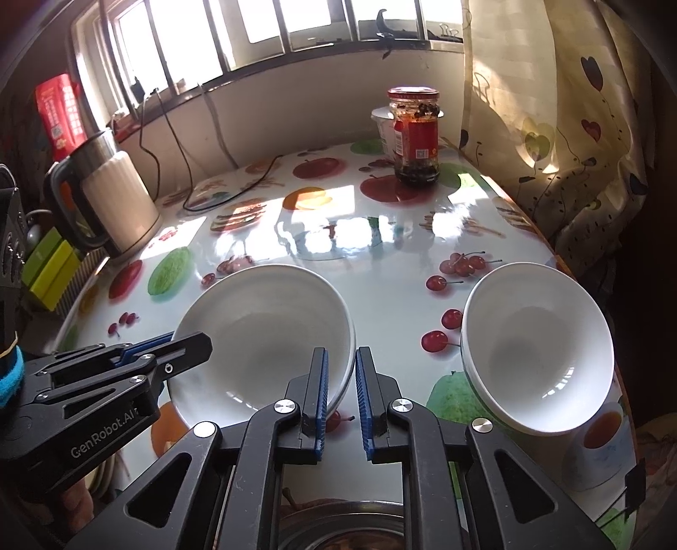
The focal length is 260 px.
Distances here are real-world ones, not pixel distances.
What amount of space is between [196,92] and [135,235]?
34.5 cm

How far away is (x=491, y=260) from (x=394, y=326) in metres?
0.12

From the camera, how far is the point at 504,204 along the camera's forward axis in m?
0.28

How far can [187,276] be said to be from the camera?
0.29m

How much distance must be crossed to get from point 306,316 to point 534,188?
46.2cm

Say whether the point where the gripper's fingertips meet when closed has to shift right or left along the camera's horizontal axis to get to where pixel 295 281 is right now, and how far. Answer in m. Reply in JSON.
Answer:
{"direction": "left", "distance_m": 0.027}

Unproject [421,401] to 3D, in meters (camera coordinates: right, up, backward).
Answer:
(0.057, -0.077, -0.159)

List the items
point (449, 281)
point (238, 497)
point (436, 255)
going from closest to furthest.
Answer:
point (238, 497), point (449, 281), point (436, 255)

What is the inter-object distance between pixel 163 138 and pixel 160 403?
1.978 ft

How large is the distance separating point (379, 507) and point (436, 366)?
108 mm

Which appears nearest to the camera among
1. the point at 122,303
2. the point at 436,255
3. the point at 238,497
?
the point at 238,497

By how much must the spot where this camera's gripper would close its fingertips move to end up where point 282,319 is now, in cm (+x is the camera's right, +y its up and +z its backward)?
(-3.7, 1.6, -3.5)

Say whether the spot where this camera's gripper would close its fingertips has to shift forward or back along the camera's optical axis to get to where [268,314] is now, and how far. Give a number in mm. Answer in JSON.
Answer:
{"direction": "forward", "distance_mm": 38}

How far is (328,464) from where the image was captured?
142 millimetres

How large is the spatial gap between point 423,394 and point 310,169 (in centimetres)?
39.5

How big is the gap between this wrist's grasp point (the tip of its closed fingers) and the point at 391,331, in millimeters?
80

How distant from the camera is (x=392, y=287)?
0.23 m

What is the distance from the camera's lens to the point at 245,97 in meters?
0.42

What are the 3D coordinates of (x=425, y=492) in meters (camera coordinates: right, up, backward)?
(0.020, -0.046, -0.043)

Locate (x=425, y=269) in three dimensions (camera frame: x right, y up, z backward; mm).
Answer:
(81, 17, -233)

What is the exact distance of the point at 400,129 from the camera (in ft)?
0.91

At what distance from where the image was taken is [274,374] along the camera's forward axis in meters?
0.15

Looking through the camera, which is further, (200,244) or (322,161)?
(322,161)

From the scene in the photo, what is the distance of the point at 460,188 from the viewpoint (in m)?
0.31

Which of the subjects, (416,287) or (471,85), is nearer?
(416,287)

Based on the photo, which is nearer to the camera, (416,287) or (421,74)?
(416,287)

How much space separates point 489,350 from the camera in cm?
14.5
